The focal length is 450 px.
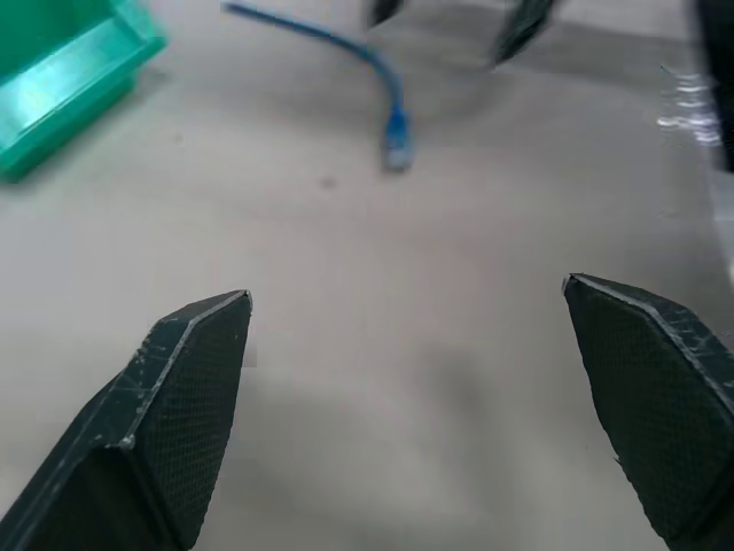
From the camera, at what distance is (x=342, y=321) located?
0.489ft

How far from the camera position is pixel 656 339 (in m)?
0.07

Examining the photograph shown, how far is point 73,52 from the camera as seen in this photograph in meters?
0.23

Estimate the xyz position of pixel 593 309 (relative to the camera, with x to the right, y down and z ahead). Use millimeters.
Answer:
(44, 6, 87)

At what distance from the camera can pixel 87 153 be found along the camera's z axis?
0.730ft

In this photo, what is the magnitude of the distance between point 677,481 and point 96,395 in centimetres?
8.3

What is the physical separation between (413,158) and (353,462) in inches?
5.37

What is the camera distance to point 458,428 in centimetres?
12.4

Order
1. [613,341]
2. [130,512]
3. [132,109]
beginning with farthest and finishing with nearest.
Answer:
[132,109] > [613,341] > [130,512]

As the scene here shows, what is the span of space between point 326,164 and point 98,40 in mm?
147

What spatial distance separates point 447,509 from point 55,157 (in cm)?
23.8

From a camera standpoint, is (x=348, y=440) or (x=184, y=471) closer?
(x=184, y=471)

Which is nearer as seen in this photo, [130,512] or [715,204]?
[130,512]

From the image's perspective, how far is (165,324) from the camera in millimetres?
73

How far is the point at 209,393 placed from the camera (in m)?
0.07

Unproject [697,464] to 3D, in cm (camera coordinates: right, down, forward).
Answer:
(4.5, 2.5, 6.0)

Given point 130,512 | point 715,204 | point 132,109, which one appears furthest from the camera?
point 132,109

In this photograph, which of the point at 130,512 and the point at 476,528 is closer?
the point at 130,512

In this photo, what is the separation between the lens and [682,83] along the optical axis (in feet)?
0.81

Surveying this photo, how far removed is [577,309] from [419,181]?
11.3cm

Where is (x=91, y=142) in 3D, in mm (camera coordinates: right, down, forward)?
(-141, -69, 228)

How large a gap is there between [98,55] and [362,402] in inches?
9.09

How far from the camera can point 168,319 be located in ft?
0.24
